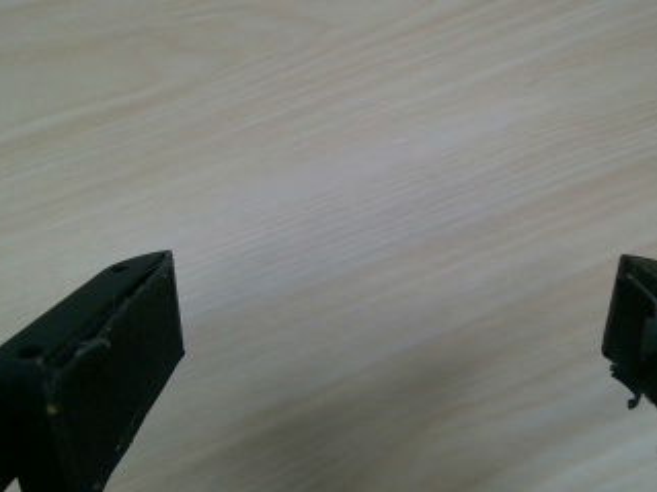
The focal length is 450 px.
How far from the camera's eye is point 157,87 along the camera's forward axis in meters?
0.169

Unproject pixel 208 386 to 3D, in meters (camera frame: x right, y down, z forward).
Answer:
(-0.034, 0.040, 0.128)

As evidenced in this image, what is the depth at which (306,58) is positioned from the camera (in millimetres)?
173

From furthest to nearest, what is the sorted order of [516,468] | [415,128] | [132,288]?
[415,128] > [516,468] > [132,288]

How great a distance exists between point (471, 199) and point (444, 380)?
6.0 centimetres

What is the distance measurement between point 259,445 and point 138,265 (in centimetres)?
6.6

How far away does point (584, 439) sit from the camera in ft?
0.394

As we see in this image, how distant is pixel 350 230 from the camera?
14.5 cm

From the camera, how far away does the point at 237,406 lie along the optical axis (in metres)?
0.126

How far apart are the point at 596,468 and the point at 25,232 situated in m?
0.185

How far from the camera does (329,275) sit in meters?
0.140

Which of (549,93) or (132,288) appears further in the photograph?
(549,93)

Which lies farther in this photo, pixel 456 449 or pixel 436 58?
pixel 436 58

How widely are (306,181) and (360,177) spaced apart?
18 millimetres

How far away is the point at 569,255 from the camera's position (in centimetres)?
14.0

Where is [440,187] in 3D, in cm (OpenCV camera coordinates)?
(3.8, -2.0, 15.1)

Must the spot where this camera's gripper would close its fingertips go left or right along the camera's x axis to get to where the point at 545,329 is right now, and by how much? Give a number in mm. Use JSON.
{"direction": "right", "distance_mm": 50}

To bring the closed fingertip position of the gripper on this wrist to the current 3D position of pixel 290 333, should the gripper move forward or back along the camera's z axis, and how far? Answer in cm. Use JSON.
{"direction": "forward", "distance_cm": 2.0}

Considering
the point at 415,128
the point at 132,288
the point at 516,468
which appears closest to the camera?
the point at 132,288

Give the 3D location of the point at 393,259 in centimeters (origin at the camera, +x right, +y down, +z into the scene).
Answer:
(2.1, 0.4, 14.1)

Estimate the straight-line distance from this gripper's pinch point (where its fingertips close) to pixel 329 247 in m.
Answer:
0.035

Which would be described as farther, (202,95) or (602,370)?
(202,95)

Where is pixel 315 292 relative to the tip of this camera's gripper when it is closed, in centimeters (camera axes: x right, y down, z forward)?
(-1.9, 0.7, 2.5)

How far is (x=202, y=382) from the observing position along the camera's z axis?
129 millimetres

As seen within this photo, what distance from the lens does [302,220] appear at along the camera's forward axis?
5.78 inches

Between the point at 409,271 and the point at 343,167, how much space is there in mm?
43
